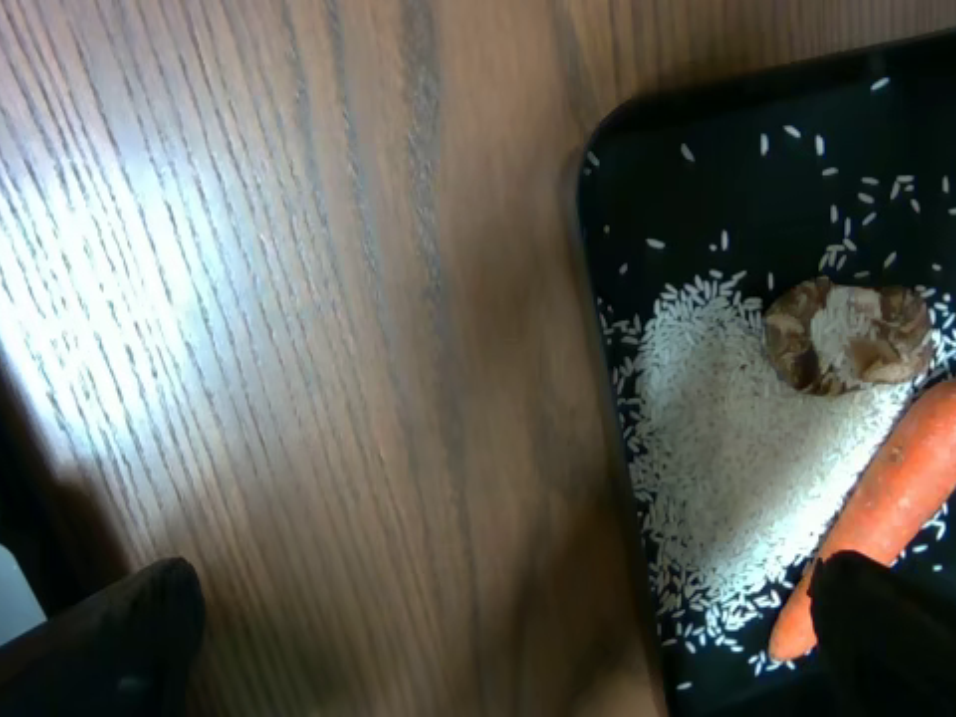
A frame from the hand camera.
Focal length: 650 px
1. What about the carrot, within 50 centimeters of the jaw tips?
Yes.
